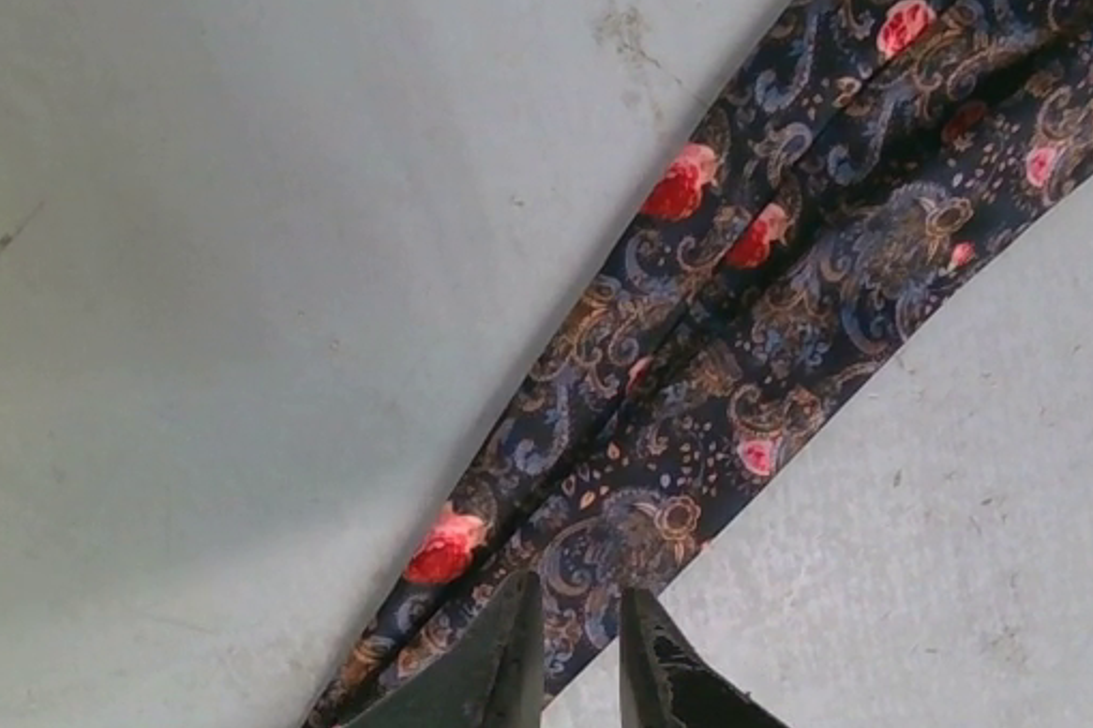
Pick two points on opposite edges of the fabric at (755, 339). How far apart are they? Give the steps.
Real span ≈ 6.1 cm
Edge pixels: (637, 216), (830, 417)
Span in pixels = √((830 - 637)² + (417 - 216)²) = 279 px
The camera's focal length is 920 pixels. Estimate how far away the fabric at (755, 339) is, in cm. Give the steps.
Depth = focal length · real span / span in pixels = 920 · 6.1 / 279 = 20.1 cm
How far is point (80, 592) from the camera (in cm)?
18.1
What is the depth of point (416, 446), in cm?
18.9
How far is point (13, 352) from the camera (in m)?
0.168
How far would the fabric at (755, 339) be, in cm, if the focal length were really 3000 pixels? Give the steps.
Depth = focal length · real span / span in pixels = 3000 · 6.1 / 279 = 65.6 cm
